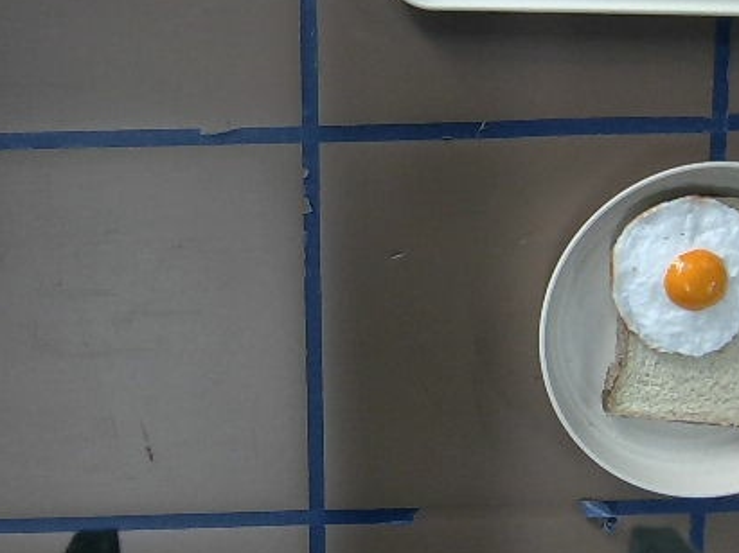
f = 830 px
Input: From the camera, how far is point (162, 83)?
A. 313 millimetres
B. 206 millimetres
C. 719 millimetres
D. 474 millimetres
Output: D
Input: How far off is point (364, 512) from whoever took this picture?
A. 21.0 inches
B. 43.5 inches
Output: A
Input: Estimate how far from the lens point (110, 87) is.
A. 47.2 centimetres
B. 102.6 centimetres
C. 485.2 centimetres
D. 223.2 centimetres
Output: A
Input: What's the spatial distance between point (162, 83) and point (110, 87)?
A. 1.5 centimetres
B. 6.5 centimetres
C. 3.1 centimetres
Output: C
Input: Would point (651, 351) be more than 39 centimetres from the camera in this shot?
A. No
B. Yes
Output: B
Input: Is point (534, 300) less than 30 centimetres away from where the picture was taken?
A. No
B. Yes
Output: A
